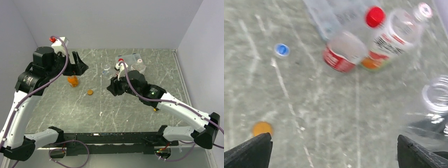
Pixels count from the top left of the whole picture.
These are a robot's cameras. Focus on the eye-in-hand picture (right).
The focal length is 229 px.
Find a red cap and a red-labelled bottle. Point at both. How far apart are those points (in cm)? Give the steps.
Red cap: pixel (374, 16), depth ≈ 37.6 cm
Red-labelled bottle: pixel (344, 52), depth ≈ 47.9 cm
Gap in the image plane ≈ 6.0 cm
Depth gap = 47.9 − 37.6 = 10.3 cm
Distance = √(gap in the image plane² + depth gap²) = √(6.0² + 10.3²) = 11.9 cm
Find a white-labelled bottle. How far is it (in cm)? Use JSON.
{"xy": [392, 37], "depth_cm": 47.4}
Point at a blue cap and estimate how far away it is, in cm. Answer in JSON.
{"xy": [281, 49], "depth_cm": 52.9}
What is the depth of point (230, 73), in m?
0.483
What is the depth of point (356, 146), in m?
0.564
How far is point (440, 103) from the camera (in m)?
0.212
